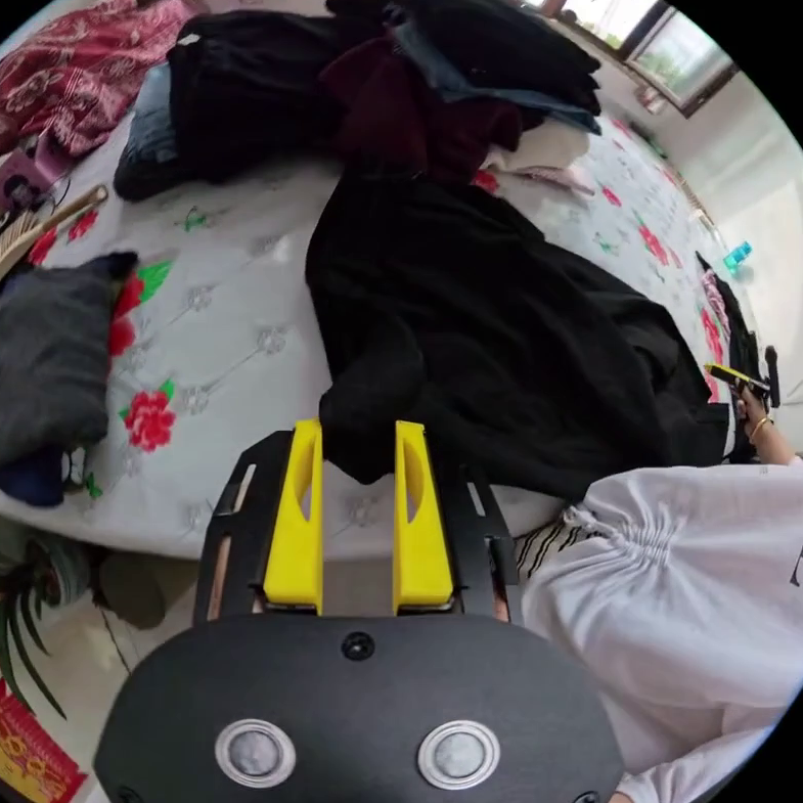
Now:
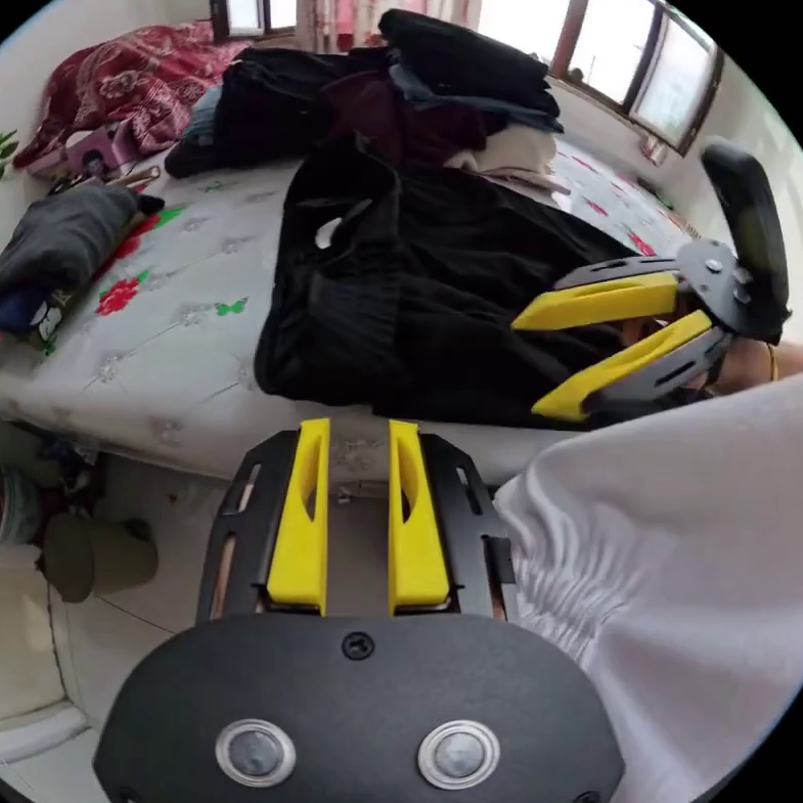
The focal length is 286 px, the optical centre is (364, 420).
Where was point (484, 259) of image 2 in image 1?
[537, 359]
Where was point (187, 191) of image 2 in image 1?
[159, 228]
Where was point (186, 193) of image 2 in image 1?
[159, 232]
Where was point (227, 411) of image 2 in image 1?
[347, 547]
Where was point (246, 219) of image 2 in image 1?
[266, 288]
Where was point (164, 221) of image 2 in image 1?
[150, 288]
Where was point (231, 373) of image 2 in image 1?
[341, 518]
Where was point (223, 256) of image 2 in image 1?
[265, 360]
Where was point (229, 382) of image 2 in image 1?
[342, 525]
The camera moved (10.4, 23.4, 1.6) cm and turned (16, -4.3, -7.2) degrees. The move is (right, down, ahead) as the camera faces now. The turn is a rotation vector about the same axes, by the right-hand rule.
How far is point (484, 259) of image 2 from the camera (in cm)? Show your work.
Match in image 1: (537, 359)
Lens distortion: too large to triangulate
Estimated depth ≈ 29.5 cm
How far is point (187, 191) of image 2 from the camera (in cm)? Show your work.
Match in image 1: (159, 228)
Lens distortion: too large to triangulate
Estimated depth ≈ 41.2 cm
